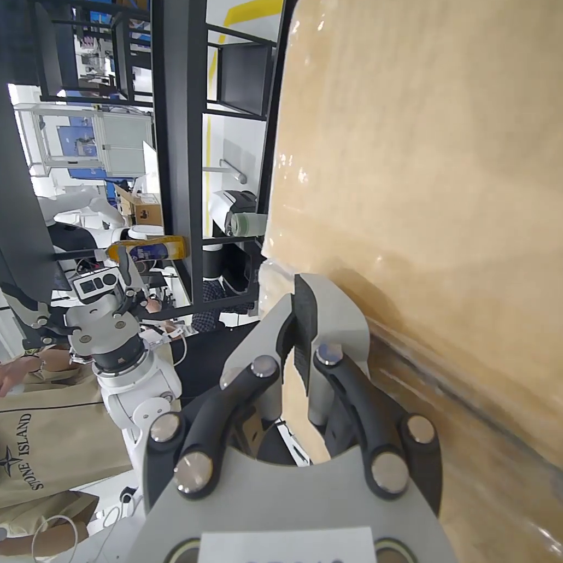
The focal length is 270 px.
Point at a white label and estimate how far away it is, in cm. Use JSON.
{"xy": [326, 547], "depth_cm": 4.9}
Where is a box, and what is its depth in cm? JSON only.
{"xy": [146, 207], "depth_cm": 128.1}
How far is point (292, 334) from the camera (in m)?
0.10
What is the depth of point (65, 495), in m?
0.59
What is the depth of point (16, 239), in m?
0.47
